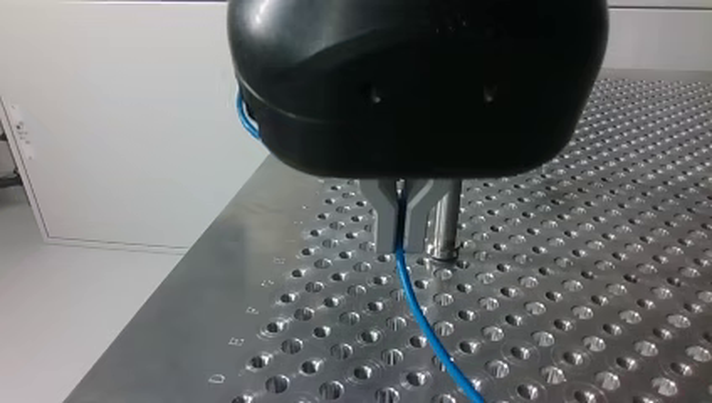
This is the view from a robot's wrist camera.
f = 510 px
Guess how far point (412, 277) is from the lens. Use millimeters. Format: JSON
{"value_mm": 247}
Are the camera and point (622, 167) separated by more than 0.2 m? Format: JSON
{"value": true}
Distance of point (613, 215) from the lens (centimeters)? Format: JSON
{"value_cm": 30.8}
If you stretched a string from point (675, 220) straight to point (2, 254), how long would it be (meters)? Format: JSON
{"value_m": 1.715}
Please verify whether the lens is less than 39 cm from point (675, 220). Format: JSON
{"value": true}
